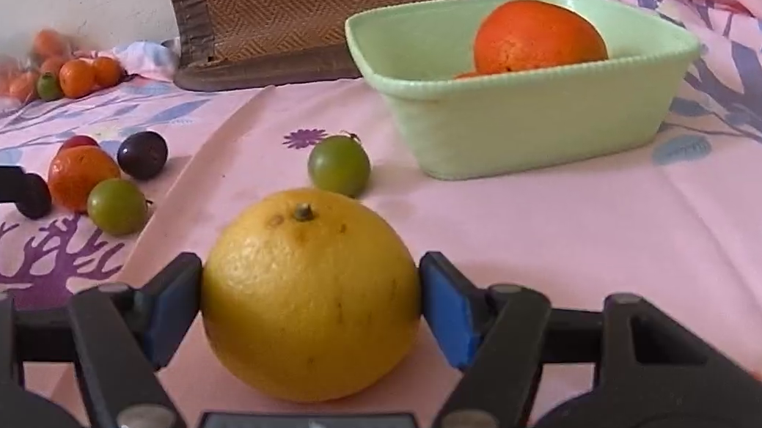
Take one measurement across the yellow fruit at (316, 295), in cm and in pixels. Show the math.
Real span ≈ 5.1 cm
Edge pixels: (202, 295), (419, 295)
Span in pixels = 419 - 202 = 217 px
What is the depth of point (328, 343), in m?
0.112
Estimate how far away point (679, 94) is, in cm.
26.9
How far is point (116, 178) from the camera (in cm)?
27.0
